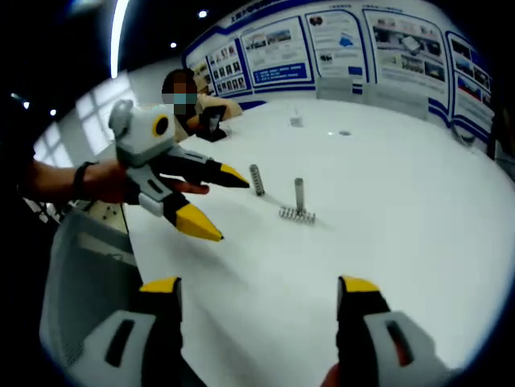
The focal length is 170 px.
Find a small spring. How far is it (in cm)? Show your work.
Location: (286, 213)
Opposite edges: (279, 211), (314, 219)
Span in pixels = √((314 − 279)² + (219 − 211)²) = 36 px
Actual span ≈ 5.4 cm
Depth = focal length × actual span / span in pixels = 170 × 5.4 / 36 = 25.5 cm
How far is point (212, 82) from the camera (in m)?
3.017
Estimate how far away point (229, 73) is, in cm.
256.1
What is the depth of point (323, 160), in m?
0.340
